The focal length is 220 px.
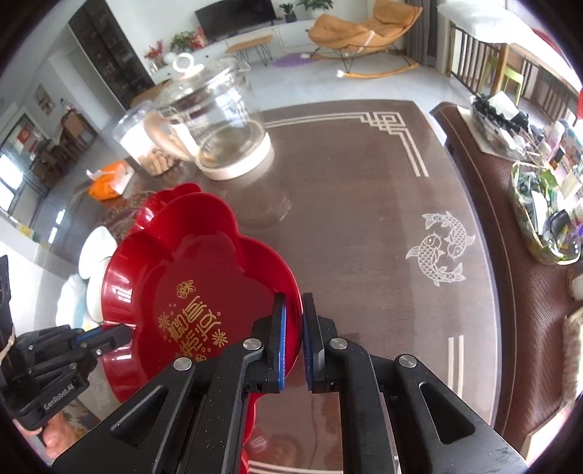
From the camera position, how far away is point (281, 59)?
182.6cm

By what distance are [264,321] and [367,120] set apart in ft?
1.37

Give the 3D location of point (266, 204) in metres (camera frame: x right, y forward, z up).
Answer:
(-0.032, 0.330, 0.055)

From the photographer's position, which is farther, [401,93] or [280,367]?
[401,93]

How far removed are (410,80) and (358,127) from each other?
63.87 inches

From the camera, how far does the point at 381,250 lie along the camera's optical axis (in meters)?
0.26

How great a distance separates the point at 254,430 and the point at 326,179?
0.36 meters

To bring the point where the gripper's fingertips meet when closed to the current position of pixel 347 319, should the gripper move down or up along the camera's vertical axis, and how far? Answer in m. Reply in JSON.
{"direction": "down", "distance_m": 0.051}

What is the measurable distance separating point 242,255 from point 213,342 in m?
0.07

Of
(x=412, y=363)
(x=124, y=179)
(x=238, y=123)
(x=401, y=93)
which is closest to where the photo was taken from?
(x=412, y=363)

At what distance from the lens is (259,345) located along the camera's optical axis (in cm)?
7.8

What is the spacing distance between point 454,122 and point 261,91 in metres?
1.58

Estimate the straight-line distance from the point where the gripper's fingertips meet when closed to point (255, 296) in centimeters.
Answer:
2.5

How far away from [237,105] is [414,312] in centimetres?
35.5

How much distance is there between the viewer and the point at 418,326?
0.21m

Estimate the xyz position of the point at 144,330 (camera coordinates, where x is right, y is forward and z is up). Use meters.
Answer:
(-0.126, 0.157, -0.078)

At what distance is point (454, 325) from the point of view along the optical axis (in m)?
0.20

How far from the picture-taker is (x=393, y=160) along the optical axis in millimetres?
315

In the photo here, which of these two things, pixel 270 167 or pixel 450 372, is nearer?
pixel 450 372

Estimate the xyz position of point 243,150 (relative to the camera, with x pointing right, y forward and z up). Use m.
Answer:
(-0.076, 0.351, 0.152)

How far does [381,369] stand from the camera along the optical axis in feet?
0.22

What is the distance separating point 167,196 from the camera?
1.129 ft

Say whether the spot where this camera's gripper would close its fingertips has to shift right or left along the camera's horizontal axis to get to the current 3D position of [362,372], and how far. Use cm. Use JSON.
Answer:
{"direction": "right", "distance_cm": 2.2}

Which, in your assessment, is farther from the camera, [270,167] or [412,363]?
[270,167]

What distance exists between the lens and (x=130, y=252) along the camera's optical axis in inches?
6.44

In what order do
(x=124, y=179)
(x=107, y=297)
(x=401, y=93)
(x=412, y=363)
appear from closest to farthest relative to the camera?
1. (x=412, y=363)
2. (x=107, y=297)
3. (x=124, y=179)
4. (x=401, y=93)

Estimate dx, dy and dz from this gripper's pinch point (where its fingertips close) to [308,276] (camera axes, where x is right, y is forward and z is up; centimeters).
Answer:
(2.3, 13.9, -0.5)
